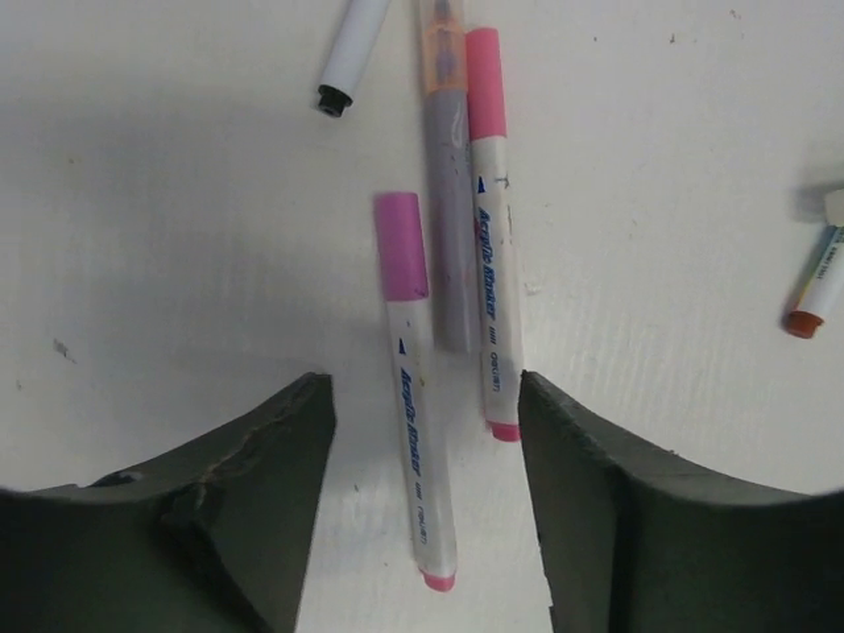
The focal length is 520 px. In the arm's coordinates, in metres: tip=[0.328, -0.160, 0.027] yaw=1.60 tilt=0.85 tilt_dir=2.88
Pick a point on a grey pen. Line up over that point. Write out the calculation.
Grey pen: pixel (446, 158)
Going straight down, the gripper lands at: (419, 382)
Offset right in the picture ≈ 0.007 m
Offset up in the picture ≈ 0.064 m
Picture right, in the arm's axes = (cos(yaw), sin(yaw)) = (cos(1.60), sin(1.60)) = (-0.029, 1.000)
Picture up, in the arm's axes = (-sin(yaw), cos(yaw)) = (-1.000, -0.029)
Move = offset right × picture right + offset up × picture up = 0.007 × (-0.029, 1.000) + 0.064 × (-1.000, -0.029) = (-0.064, 0.005) m
New position = tip + move = (0.328, -0.160) + (-0.064, 0.005) = (0.264, -0.155) m
Distance to move = √((-0.064)² + 0.005²) = 0.064 m
Lined up already (within 0.02 m)? 0.064 ≥ 0.02, so no
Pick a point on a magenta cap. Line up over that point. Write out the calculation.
Magenta cap: pixel (400, 245)
Going straight down, the gripper lands at: (419, 382)
Offset right in the picture ≈ -0.007 m
Offset up in the picture ≈ 0.039 m
Picture right, in the arm's axes = (cos(yaw), sin(yaw)) = (cos(1.60), sin(1.60)) = (-0.029, 1.000)
Picture up, in the arm's axes = (-sin(yaw), cos(yaw)) = (-1.000, -0.029)
Move = offset right × picture right + offset up × picture up = -0.007 × (-0.029, 1.000) + 0.039 × (-1.000, -0.029) = (-0.039, -0.008) m
New position = tip + move = (0.328, -0.160) + (-0.039, -0.008) = (0.289, -0.168) m
Distance to move = √((-0.039)² + (-0.008)²) = 0.040 m
Lined up already (within 0.02 m)? 0.040 ≥ 0.02, so no
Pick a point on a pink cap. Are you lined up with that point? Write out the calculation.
Pink cap: pixel (485, 82)
Going straight down, the gripper lands at: (419, 382)
Offset right in the picture ≈ 0.018 m
Offset up in the picture ≈ 0.086 m
Picture right, in the arm's axes = (cos(yaw), sin(yaw)) = (cos(1.60), sin(1.60)) = (-0.029, 1.000)
Picture up, in the arm's axes = (-sin(yaw), cos(yaw)) = (-1.000, -0.029)
Move = offset right × picture right + offset up × picture up = 0.018 × (-0.029, 1.000) + 0.086 × (-1.000, -0.029) = (-0.087, 0.016) m
New position = tip + move = (0.328, -0.160) + (-0.087, 0.016) = (0.241, -0.144) m
Distance to move = √((-0.087)² + 0.016²) = 0.088 m
Lined up (within 0.02 m)? 0.088 ≥ 0.02, so no
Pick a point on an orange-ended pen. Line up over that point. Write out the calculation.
Orange-ended pen: pixel (818, 284)
Going straight down, the gripper lands at: (419, 382)
Offset right in the picture ≈ 0.153 m
Offset up in the picture ≈ 0.029 m
Picture right, in the arm's axes = (cos(yaw), sin(yaw)) = (cos(1.60), sin(1.60)) = (-0.029, 1.000)
Picture up, in the arm's axes = (-sin(yaw), cos(yaw)) = (-1.000, -0.029)
Move = offset right × picture right + offset up × picture up = 0.153 × (-0.029, 1.000) + 0.029 × (-1.000, -0.029) = (-0.033, 0.152) m
New position = tip + move = (0.328, -0.160) + (-0.033, 0.152) = (0.295, -0.008) m
Distance to move = √((-0.033)² + 0.152²) = 0.156 m
Lined up already (within 0.02 m)? 0.156 ≥ 0.02, so no
